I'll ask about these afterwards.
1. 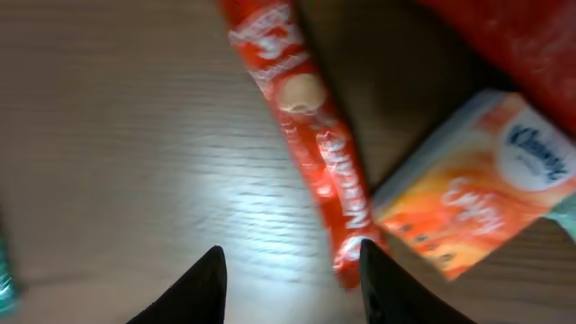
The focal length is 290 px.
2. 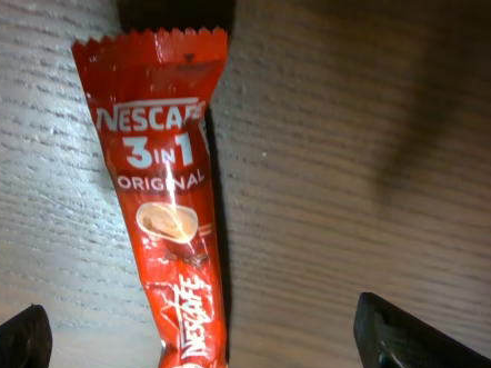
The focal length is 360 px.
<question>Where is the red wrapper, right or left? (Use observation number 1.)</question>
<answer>right</answer>
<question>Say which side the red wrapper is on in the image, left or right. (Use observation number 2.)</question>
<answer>left</answer>
